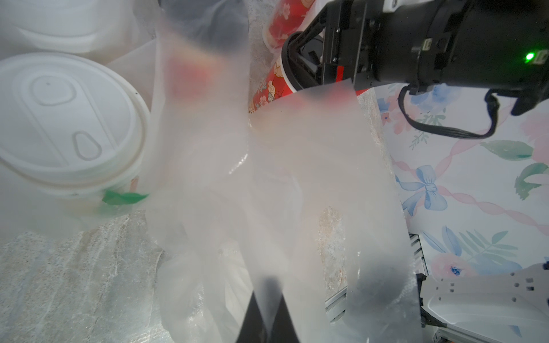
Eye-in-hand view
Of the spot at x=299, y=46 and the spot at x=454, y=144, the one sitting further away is the spot at x=454, y=144.
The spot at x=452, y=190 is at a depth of 59.0 cm.
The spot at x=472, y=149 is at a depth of 54.4 cm.
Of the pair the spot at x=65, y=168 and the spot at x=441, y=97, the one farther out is the spot at x=441, y=97.
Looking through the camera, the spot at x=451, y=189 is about 59.3 cm away.
